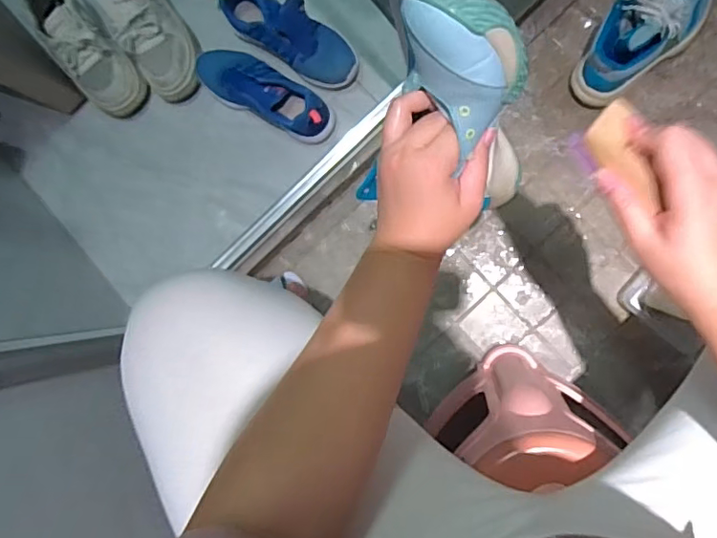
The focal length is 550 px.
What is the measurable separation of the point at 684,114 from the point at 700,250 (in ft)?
2.208

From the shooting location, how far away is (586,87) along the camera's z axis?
874mm

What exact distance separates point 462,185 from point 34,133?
3.392ft

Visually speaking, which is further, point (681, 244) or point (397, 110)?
point (397, 110)

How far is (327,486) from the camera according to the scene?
0.377 meters

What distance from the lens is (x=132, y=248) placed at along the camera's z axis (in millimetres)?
1039

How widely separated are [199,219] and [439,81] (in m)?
0.746

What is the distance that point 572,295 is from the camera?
0.916m

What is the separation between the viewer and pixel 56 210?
1.050 metres

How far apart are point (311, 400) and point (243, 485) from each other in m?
0.067

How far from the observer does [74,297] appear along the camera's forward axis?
3.428 ft

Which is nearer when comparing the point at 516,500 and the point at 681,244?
the point at 681,244

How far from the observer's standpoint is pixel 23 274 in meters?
0.957

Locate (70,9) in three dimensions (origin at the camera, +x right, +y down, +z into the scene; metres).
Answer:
(-0.504, -0.458, 0.972)

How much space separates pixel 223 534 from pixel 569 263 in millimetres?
734

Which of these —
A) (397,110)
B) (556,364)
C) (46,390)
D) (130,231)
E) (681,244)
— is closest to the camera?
(681,244)

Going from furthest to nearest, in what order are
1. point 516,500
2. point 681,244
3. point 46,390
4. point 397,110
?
point 46,390 > point 516,500 > point 397,110 > point 681,244

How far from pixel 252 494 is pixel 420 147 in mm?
261

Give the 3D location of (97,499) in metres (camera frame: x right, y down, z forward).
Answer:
(-0.296, 0.261, 0.666)

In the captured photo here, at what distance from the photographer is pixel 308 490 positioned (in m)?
0.369

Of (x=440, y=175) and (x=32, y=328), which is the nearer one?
(x=440, y=175)

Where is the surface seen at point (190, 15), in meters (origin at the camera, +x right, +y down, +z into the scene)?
(-0.318, -0.482, 1.038)

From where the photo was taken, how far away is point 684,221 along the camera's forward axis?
0.349m
